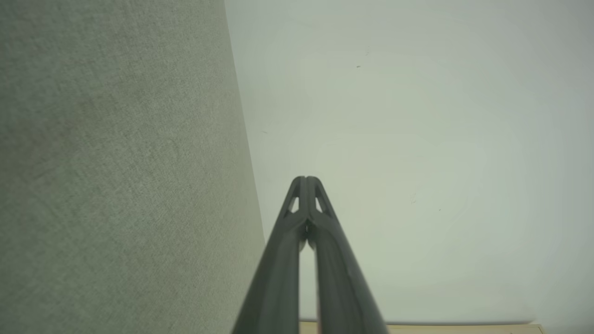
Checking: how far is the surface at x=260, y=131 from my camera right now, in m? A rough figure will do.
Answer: 0.63 m
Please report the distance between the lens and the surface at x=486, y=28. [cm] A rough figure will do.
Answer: 43 cm
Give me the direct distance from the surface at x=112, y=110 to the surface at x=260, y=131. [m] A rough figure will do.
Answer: 0.50 m
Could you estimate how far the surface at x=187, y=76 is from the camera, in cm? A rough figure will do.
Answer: 22 cm
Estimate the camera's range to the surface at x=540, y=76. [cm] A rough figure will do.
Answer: 45 cm
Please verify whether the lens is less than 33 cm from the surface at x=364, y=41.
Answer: no
